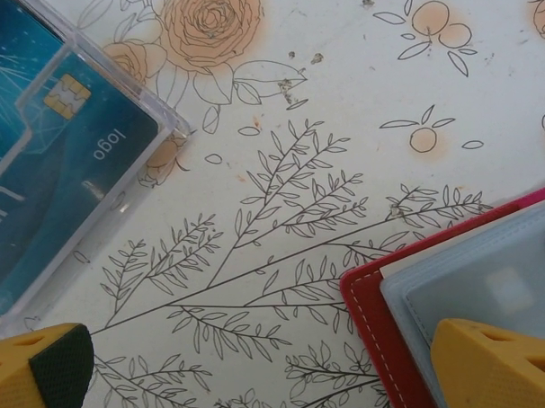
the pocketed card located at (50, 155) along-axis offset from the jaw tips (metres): 0.03
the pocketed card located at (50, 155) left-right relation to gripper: left
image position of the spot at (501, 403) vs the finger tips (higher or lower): lower
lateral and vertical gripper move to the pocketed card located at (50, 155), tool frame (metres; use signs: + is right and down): (-0.06, -0.04)
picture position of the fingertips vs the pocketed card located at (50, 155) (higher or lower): lower
